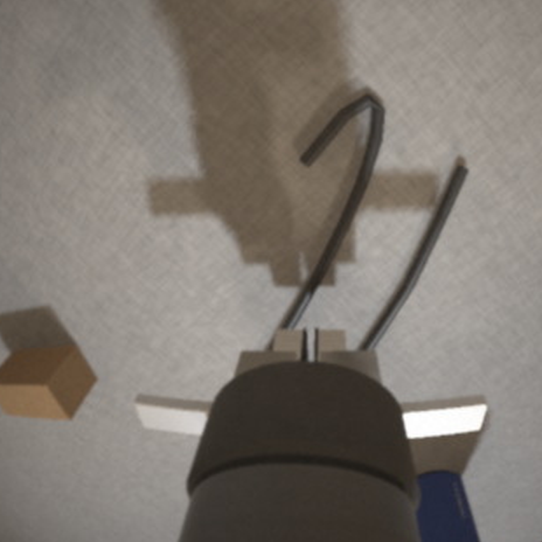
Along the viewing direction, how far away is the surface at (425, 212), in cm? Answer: Approx. 17.3 cm.
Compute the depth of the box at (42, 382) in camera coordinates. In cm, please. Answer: Approx. 20.8 cm.
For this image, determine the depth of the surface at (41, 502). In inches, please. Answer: Approx. 16.0 in.
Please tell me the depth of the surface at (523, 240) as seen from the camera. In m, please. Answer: Approx. 0.172 m.
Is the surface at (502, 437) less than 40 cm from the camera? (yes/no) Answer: Yes.
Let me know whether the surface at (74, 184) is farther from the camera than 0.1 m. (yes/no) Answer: Yes.
